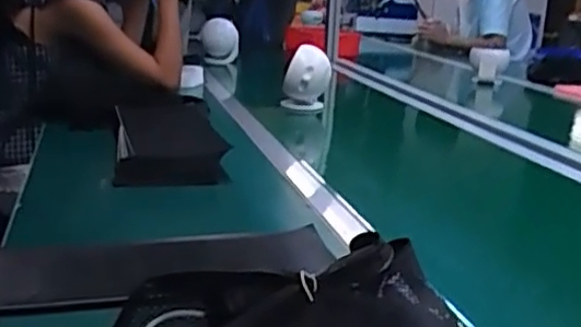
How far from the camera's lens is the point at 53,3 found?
1542 mm

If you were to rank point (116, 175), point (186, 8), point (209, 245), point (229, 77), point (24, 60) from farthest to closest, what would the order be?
point (229, 77), point (186, 8), point (24, 60), point (116, 175), point (209, 245)

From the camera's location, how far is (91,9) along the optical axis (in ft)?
5.09

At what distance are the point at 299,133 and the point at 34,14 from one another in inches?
24.85

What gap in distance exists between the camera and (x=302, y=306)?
0.47 m

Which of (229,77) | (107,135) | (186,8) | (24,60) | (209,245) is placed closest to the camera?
(209,245)

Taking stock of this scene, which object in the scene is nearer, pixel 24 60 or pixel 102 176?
pixel 102 176

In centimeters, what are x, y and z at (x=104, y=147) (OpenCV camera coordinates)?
(-29.7, -2.6, 114.0)

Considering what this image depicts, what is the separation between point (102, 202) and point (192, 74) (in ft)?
2.50

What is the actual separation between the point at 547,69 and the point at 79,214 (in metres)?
1.68

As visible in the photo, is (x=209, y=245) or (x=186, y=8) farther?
(x=186, y=8)

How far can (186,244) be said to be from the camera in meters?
0.73

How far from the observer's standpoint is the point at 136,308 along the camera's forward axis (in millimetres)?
473

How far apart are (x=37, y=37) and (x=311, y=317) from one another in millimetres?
1288

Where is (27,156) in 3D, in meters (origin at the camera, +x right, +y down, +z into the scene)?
(-0.563, -0.013, 1.536)

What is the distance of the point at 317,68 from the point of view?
1500 millimetres

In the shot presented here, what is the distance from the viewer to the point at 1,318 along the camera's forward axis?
22.37 inches

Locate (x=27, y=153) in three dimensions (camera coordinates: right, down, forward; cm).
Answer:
(-56.1, -2.0, 153.1)

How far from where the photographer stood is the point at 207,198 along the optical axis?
0.98 meters

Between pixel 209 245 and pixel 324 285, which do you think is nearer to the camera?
pixel 324 285

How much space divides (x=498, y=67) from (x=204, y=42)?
986 mm

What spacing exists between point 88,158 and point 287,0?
1.62 metres

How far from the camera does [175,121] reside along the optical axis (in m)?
1.31
